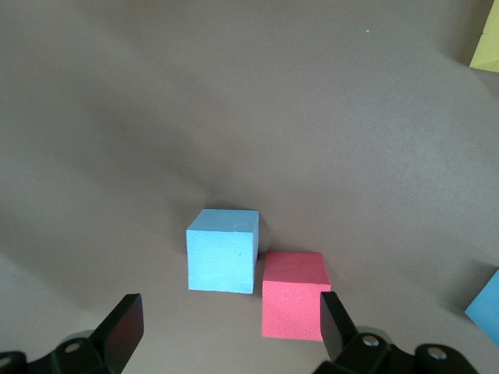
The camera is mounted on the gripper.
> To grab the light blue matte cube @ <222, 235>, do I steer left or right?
Confirmed: left.
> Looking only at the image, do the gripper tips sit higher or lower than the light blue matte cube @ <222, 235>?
The gripper tips are lower in the image.
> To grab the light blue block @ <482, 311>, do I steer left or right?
Confirmed: right.
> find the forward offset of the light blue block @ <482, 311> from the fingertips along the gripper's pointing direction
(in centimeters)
12.4cm forward.
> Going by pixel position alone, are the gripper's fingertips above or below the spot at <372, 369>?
In the photo, the gripper's fingertips are above the spot at <372, 369>.
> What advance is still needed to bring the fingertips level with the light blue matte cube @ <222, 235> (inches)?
About 3.4in.
